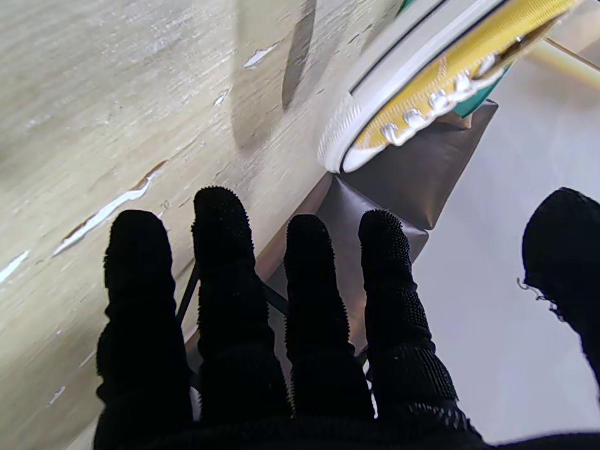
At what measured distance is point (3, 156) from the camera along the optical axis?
0.381 ft

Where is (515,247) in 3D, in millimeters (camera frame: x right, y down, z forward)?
(387, 40, 611)

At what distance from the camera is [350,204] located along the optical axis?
0.621m

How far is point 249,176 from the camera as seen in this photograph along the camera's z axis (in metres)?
0.330

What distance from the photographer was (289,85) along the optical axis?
28.7 cm

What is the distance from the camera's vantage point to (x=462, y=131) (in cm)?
70.4

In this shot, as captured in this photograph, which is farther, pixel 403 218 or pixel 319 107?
pixel 403 218

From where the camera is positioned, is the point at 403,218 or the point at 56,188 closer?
the point at 56,188

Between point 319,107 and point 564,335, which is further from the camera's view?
point 564,335

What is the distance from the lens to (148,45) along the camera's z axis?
0.461ft

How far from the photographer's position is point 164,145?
7.48 inches

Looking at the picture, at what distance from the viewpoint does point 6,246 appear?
5.47 inches

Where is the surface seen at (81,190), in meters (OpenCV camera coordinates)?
(-0.098, -0.016, 0.157)

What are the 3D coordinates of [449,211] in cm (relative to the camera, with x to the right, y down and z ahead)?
(27.5, -2.4, 63.1)

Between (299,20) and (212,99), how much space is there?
90 mm

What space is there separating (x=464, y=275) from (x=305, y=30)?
0.490 m

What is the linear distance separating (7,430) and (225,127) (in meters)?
0.240

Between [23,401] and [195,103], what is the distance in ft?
0.700

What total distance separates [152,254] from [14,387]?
18.5 cm

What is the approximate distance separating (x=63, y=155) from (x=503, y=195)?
0.705m

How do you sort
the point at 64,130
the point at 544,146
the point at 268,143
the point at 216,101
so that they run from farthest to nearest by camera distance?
the point at 544,146, the point at 268,143, the point at 216,101, the point at 64,130

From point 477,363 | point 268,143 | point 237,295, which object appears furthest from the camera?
point 477,363

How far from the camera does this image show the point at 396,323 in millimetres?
101
